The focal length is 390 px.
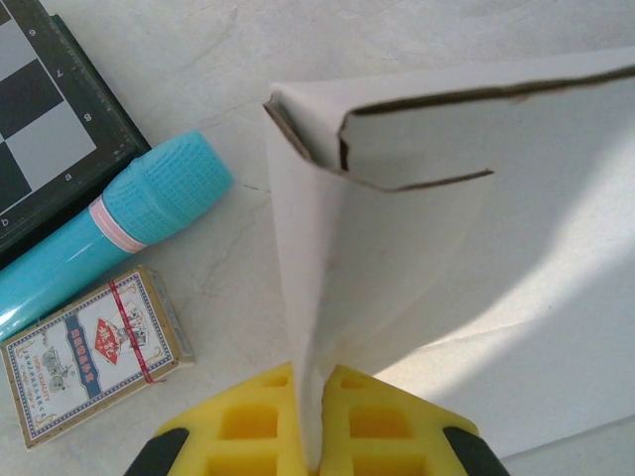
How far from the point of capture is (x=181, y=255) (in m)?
0.230

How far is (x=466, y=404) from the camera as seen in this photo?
0.579ft

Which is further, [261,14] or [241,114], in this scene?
[261,14]

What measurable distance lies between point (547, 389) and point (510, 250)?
7.3 centimetres

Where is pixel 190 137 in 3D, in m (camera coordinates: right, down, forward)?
(-0.063, -0.053, 0.203)

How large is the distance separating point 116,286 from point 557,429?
22.7 cm

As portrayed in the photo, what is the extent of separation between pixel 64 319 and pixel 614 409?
0.272 meters

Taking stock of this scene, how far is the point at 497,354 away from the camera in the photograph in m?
0.176

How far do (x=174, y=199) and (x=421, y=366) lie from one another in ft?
0.475

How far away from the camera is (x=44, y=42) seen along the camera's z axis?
0.235 meters

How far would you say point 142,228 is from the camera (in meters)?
0.201

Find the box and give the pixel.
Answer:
(446,198)

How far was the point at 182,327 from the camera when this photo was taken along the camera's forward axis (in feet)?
0.714

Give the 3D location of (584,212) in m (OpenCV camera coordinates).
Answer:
(0.110, -0.011, 0.155)

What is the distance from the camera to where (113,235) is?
0.200m

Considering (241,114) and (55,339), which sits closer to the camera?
(55,339)

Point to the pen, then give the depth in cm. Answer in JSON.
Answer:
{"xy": [120, 234], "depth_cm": 20.0}

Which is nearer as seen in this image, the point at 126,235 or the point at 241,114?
the point at 126,235

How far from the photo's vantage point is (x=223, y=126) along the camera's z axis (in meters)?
0.251
